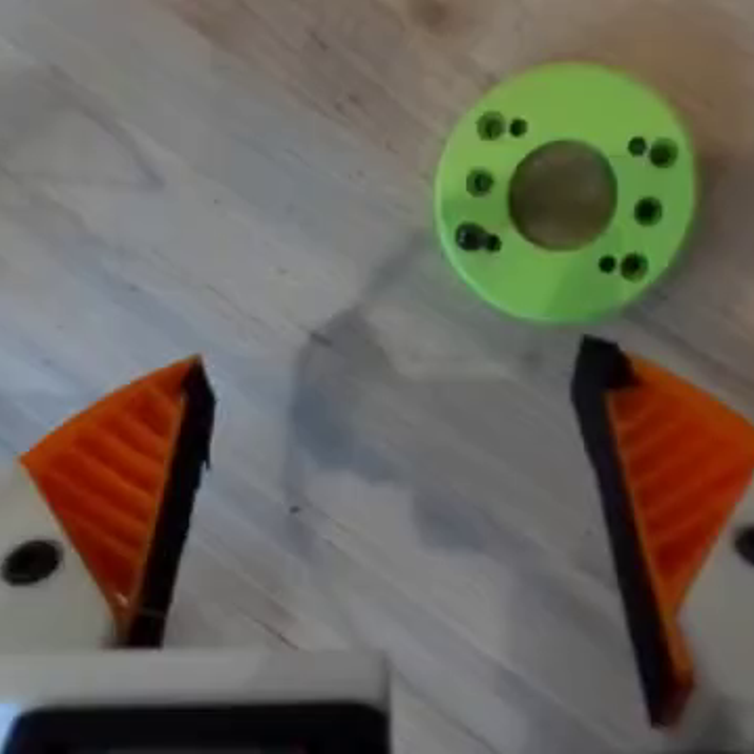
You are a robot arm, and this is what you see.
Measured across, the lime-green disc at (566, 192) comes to nine centimetres.
